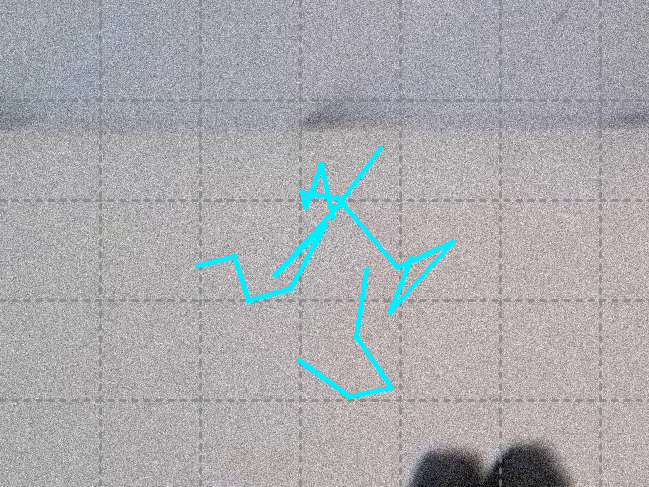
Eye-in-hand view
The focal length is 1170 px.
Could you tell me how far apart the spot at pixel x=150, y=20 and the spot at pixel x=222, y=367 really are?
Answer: Straight-line distance, the spot at pixel x=150, y=20 to the spot at pixel x=222, y=367: 24.8 centimetres.
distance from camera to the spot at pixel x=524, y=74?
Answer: The spot at pixel x=524, y=74 lies at roughly 64.7 centimetres from the camera.
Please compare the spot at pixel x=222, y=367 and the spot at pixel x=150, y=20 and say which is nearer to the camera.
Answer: Of the spot at pixel x=150, y=20 and the spot at pixel x=222, y=367, the one nearer the lens is the spot at pixel x=222, y=367.
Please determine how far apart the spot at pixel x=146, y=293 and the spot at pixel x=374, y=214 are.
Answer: From the spot at pixel x=146, y=293 to the spot at pixel x=374, y=214 it is 11.9 centimetres.
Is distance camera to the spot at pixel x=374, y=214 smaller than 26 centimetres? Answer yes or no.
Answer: no
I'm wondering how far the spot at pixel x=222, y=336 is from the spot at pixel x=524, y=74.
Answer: The estimated distance from the spot at pixel x=222, y=336 to the spot at pixel x=524, y=74 is 25.4 centimetres.
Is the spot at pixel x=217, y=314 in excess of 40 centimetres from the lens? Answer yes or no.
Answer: yes
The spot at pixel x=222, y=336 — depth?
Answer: As far as I can tell, the spot at pixel x=222, y=336 is 49.5 centimetres from the camera.
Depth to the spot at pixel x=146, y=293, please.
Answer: The spot at pixel x=146, y=293 sits 53.1 centimetres from the camera.
